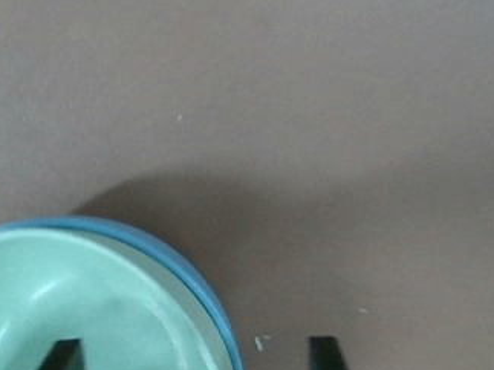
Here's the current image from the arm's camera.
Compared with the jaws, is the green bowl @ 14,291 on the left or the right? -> left
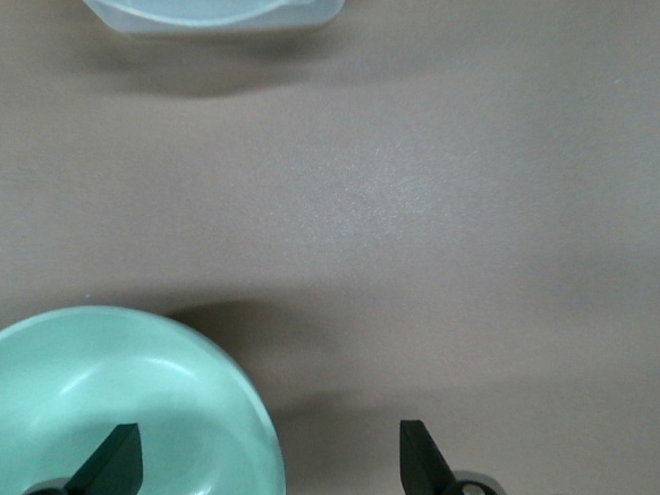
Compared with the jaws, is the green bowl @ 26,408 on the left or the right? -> left
